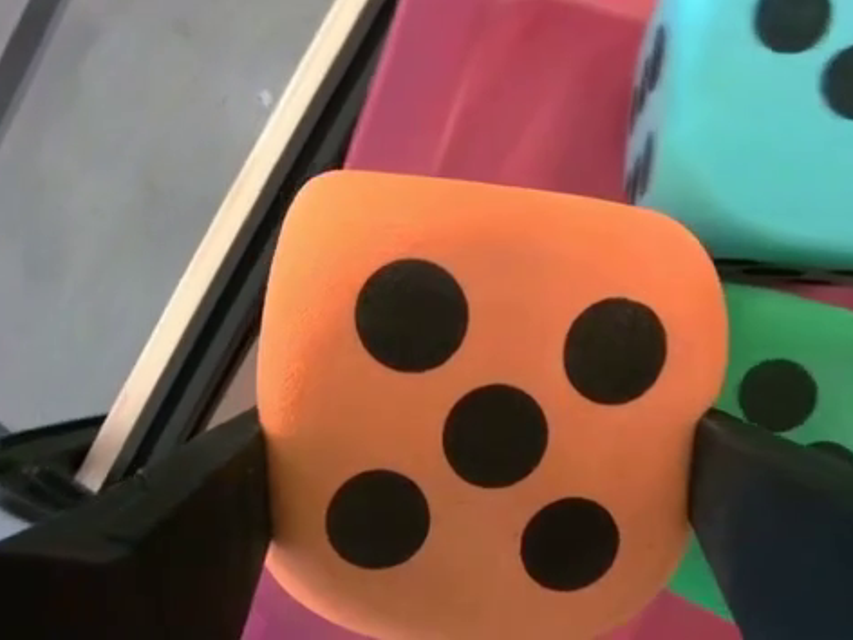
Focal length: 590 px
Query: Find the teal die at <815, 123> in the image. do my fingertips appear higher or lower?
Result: Lower
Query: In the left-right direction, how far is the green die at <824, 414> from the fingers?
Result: Right by 7.9 centimeters
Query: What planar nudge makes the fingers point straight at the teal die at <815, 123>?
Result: Right by 7.7 centimeters and up by 5.2 centimeters
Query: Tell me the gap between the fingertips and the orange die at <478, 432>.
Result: Approximately 1.6 centimeters
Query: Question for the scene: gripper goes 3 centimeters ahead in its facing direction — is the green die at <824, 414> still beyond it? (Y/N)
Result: N
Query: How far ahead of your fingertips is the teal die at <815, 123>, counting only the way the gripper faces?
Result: Approximately 4.2 centimeters
